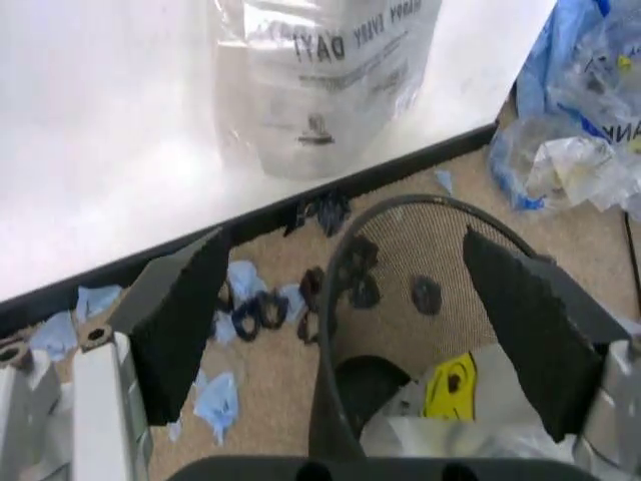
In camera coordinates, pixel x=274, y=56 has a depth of 31.8cm.
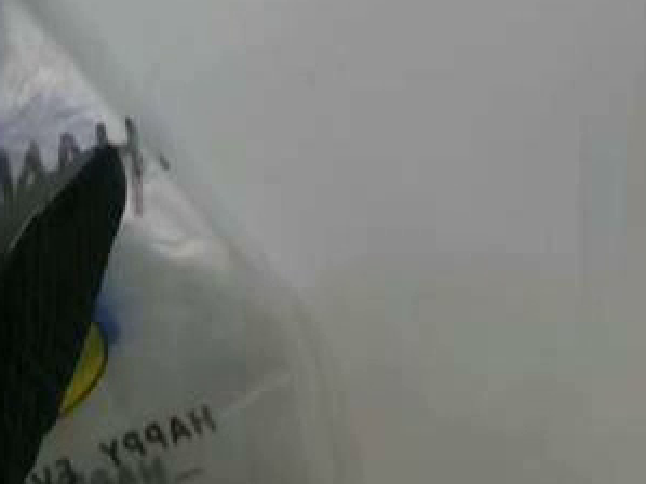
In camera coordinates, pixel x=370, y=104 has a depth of 43.7cm.
